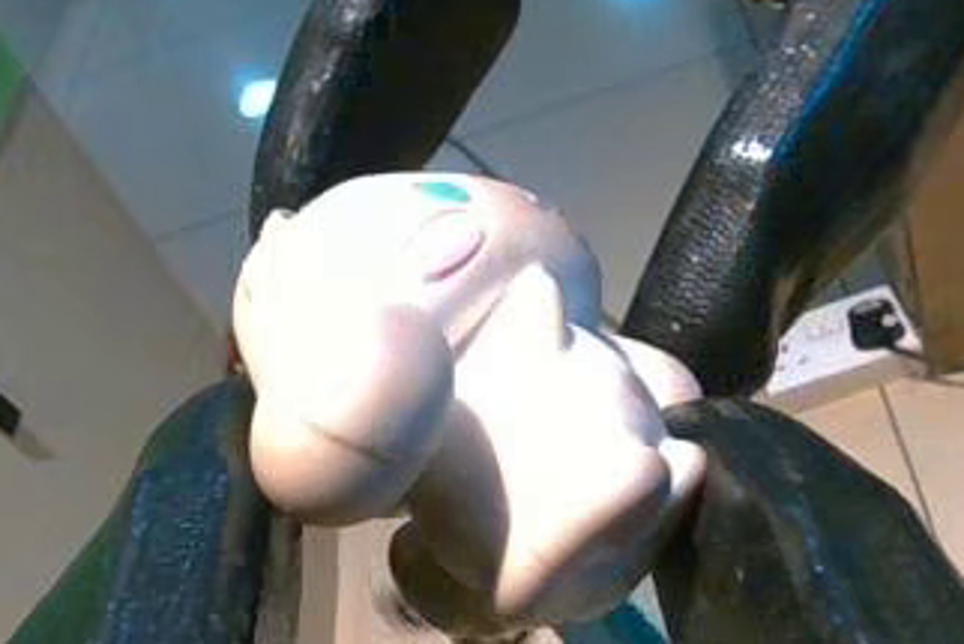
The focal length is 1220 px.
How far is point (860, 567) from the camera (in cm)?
7.0
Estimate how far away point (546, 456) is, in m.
0.085
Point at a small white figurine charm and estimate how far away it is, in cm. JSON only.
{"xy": [441, 378], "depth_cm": 8.3}
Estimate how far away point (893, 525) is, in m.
0.074
